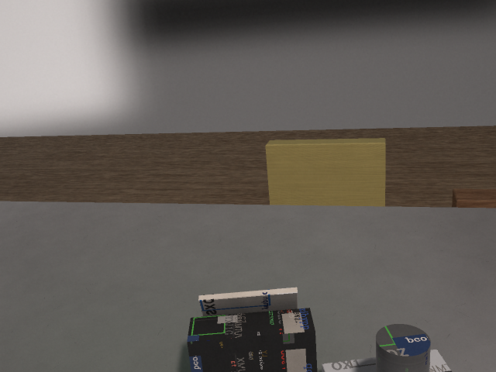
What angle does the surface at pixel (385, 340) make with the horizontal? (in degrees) ~0°
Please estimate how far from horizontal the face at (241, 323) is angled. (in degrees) ~0°
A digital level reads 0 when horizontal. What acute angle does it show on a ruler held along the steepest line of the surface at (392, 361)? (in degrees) ~90°
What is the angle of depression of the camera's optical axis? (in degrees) ~19°
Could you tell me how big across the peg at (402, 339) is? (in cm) ~3.8 cm
